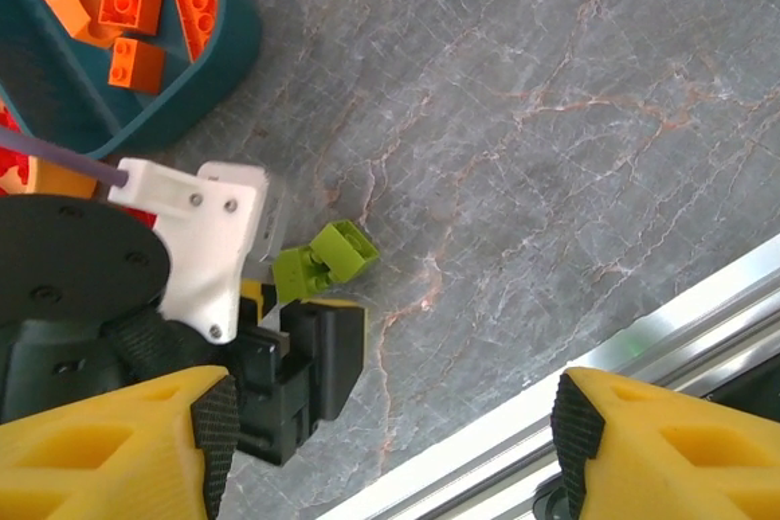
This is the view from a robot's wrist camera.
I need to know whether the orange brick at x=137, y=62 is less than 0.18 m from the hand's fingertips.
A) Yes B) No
B
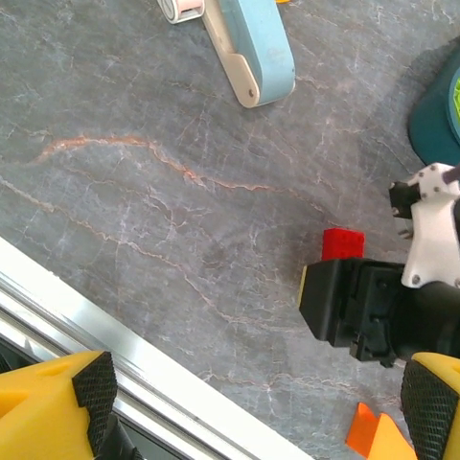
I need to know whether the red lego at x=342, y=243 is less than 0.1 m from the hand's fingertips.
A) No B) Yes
A
